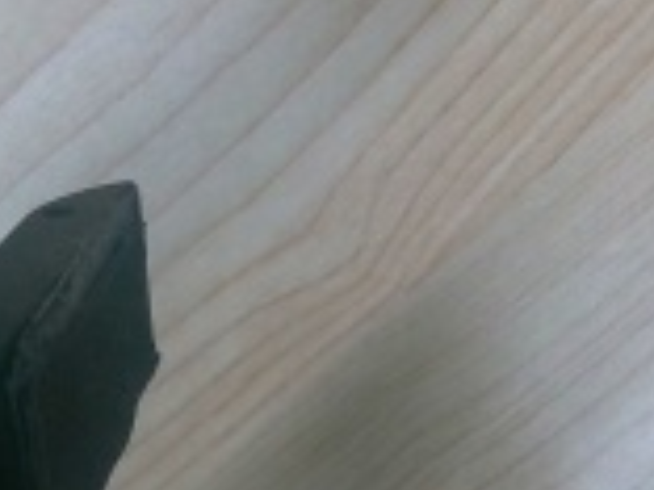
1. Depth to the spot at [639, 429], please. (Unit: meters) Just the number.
0.148
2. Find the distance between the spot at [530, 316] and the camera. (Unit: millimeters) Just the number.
151
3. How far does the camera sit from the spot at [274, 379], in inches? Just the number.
5.9
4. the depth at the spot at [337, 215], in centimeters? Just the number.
15.5
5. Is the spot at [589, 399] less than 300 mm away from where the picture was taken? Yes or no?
Yes
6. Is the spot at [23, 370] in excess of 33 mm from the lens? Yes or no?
Yes
